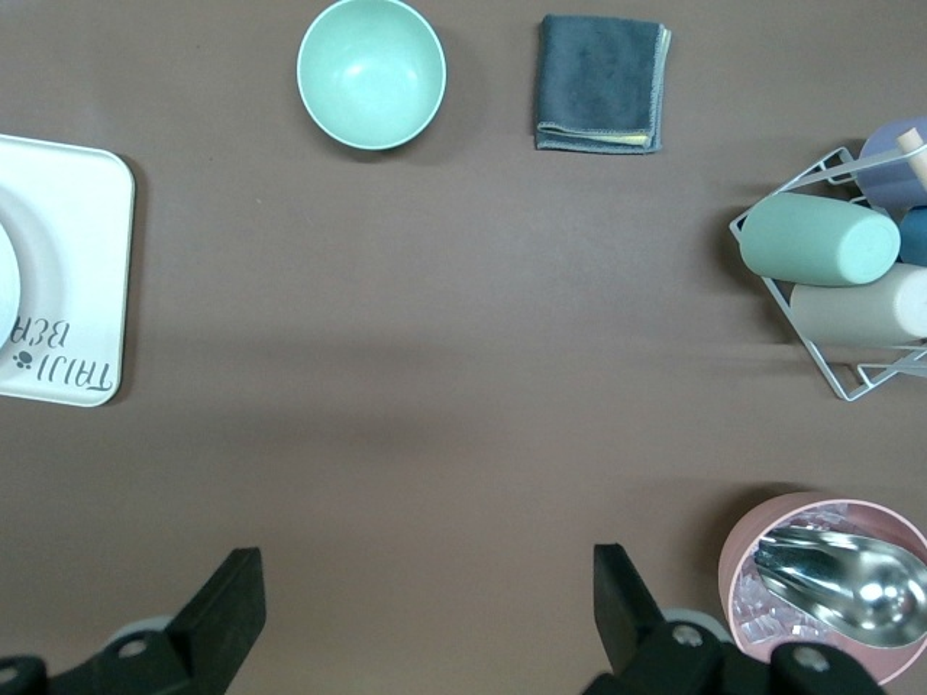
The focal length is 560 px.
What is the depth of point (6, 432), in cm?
60.1
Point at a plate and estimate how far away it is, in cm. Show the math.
Position in the image: (7, 257)
Endpoints: (10, 239), (10, 335)
Span in the image = 335 - 239 = 96 px
Physical span ≈ 9.9 cm
Depth = focal length * physical span / span in the image = 560 * 9.9 / 96 = 57.8 cm
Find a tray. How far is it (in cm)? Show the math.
Position in the image: (65, 194)
Endpoints: (67, 145), (67, 403)
Span in the image = 403 - 145 = 258 px
Physical span ≈ 26.6 cm
Depth = focal length * physical span / span in the image = 560 * 26.6 / 258 = 57.7 cm
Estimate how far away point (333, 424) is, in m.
0.596
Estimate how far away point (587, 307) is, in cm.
57.8
